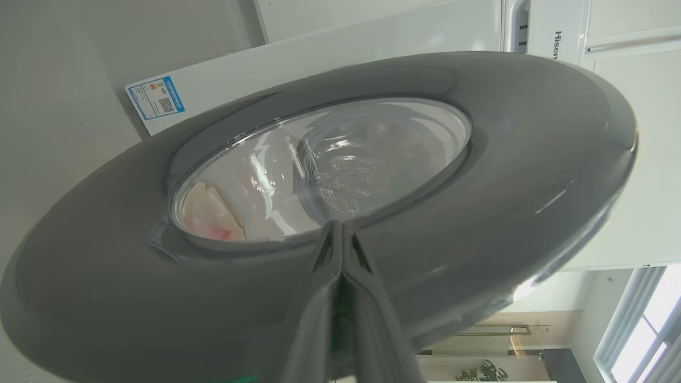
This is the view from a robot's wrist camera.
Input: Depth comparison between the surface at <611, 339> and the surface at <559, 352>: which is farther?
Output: surface at <559, 352>
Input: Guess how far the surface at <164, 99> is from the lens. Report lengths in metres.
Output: 0.50
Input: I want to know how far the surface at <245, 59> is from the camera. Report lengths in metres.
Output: 0.46
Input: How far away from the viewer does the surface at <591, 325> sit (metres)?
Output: 2.85
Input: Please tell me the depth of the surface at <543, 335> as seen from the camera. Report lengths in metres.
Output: 3.36
